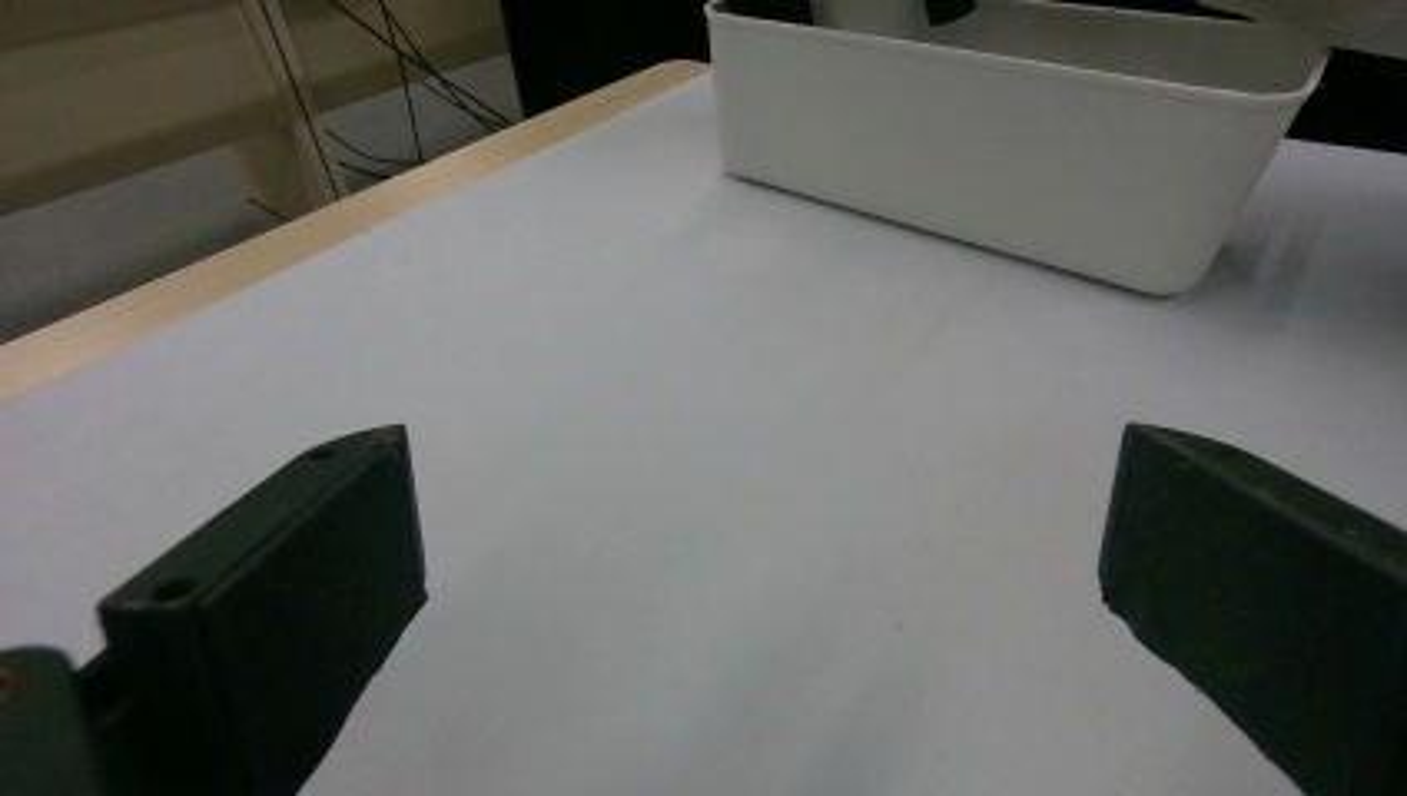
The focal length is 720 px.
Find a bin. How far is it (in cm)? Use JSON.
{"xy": [997, 157], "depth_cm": 33.7}
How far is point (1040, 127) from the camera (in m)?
0.32
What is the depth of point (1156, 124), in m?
0.29
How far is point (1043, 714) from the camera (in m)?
0.19
